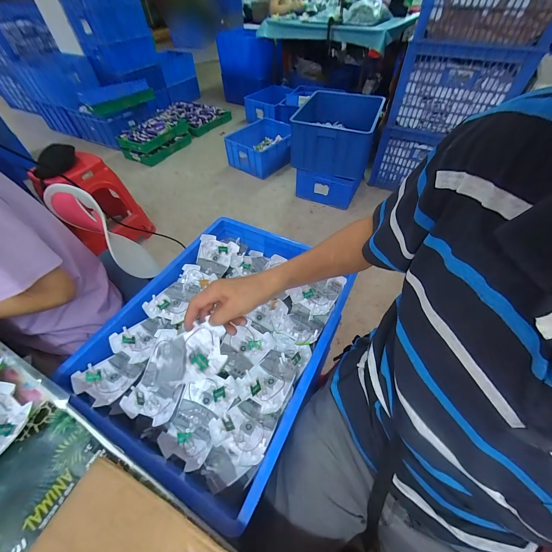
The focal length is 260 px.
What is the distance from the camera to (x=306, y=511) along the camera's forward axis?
0.40 meters

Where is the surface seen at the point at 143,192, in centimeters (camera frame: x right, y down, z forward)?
(-90.8, -57.0, 175.6)

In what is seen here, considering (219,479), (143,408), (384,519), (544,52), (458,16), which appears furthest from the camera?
(458,16)

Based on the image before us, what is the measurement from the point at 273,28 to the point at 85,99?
1.45 meters

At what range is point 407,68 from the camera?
4.875 ft

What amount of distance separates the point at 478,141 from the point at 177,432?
58.1 cm

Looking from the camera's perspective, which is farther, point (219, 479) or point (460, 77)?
point (460, 77)

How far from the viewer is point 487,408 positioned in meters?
0.23

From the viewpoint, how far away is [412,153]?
1.69 m

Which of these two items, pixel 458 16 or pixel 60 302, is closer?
pixel 60 302

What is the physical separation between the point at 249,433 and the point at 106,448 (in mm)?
206

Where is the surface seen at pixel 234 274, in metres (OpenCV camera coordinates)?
(-0.104, -0.004, 0.650)

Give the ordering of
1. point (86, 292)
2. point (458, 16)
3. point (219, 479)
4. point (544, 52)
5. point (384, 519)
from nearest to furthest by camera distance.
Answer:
point (384, 519)
point (219, 479)
point (86, 292)
point (544, 52)
point (458, 16)

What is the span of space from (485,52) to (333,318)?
170.6cm

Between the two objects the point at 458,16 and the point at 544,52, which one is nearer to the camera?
the point at 544,52

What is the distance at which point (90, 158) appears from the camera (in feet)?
4.23

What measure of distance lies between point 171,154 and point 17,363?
206.3 cm

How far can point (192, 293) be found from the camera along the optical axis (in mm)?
600

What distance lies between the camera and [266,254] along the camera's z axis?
2.360 ft

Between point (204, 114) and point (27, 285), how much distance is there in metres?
2.38

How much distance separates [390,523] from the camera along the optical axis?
0.36 meters

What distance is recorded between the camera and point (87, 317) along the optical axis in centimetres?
59.0

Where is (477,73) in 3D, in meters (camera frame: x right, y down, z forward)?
(1.049, -1.055, 1.335)
